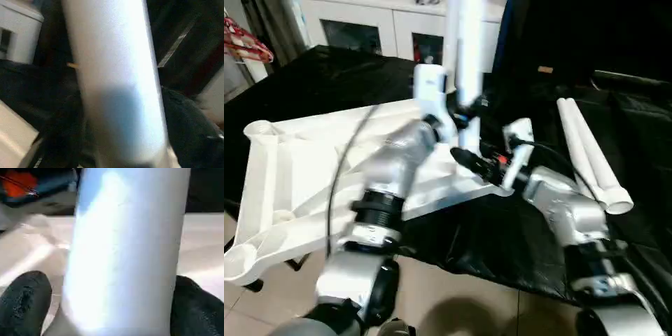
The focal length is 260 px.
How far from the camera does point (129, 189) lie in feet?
0.27

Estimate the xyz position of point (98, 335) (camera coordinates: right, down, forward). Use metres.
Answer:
(-0.004, 0.025, 0.076)

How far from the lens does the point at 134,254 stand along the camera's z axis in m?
0.08

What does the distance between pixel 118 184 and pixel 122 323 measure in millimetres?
43

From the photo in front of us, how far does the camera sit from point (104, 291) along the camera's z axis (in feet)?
0.26

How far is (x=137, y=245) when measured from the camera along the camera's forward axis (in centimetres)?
8.1

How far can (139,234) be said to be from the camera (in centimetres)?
8.1

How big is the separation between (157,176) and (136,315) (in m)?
0.04

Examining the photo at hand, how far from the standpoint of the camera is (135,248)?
3.17 inches

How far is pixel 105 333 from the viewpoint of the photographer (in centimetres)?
7.6

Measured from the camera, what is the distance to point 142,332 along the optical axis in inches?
3.05

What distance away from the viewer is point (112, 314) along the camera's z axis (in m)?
0.08

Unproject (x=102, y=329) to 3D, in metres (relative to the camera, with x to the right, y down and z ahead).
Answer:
(-0.003, 0.023, 0.076)

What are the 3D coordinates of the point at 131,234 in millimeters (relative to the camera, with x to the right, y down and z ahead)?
(6, -5, 81)
